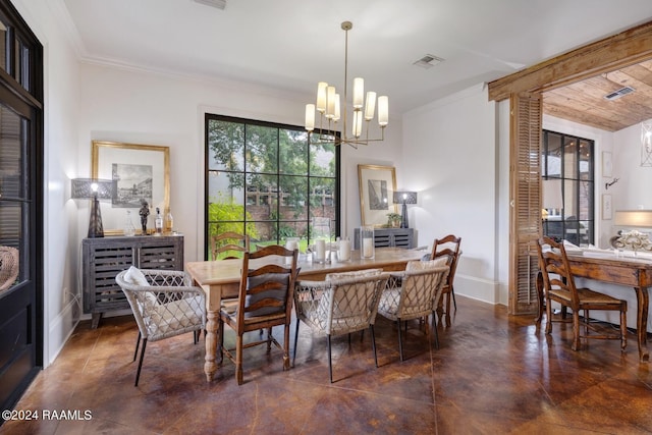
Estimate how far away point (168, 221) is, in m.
3.824
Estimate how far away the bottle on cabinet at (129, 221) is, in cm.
369.9
